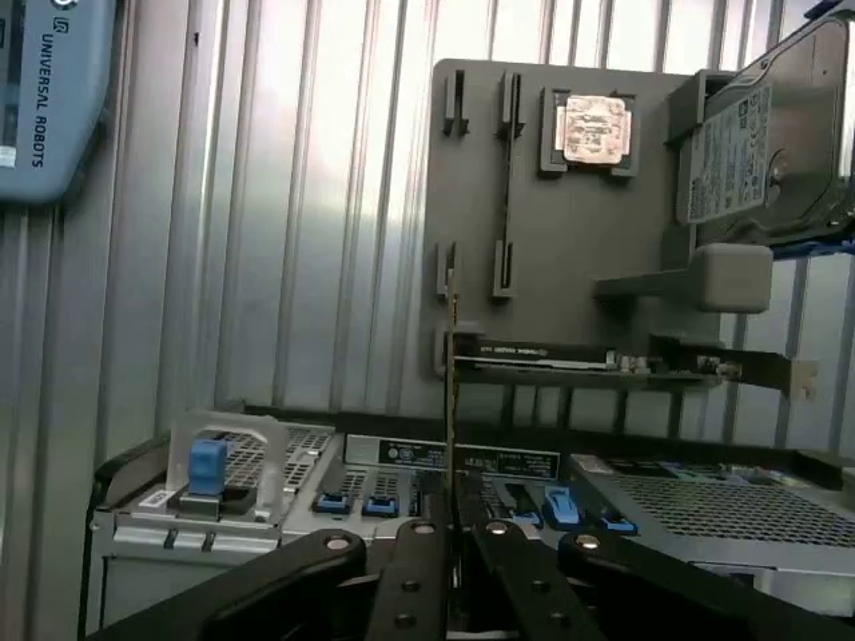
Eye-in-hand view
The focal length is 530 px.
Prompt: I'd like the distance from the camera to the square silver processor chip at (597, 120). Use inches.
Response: Close to 13.3 in.

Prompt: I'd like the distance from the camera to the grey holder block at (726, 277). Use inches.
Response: Close to 8.7 in.

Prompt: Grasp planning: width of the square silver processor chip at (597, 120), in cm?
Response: Approximately 4.3 cm.

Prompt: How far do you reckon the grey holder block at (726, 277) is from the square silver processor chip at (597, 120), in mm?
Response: About 163 mm, straight-line.

